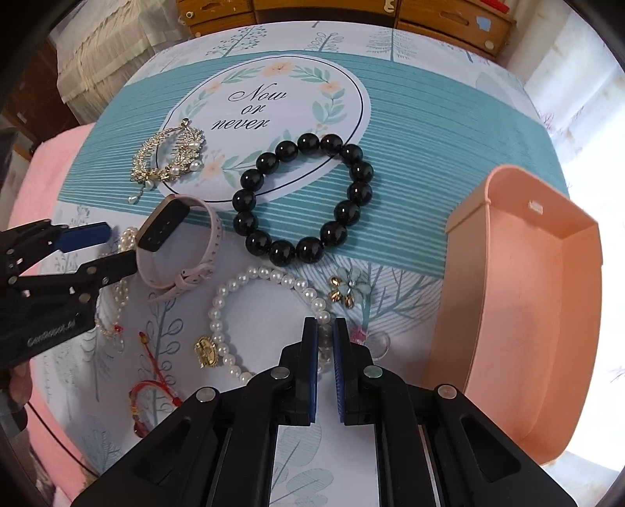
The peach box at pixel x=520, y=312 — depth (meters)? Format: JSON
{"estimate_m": 0.120}
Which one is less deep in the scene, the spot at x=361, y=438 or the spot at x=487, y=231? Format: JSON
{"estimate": "spot at x=487, y=231"}
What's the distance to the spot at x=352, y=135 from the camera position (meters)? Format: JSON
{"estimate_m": 0.153}
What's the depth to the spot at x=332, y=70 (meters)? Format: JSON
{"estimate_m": 0.173}
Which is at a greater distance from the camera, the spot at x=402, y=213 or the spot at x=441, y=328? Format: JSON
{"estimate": "spot at x=402, y=213"}
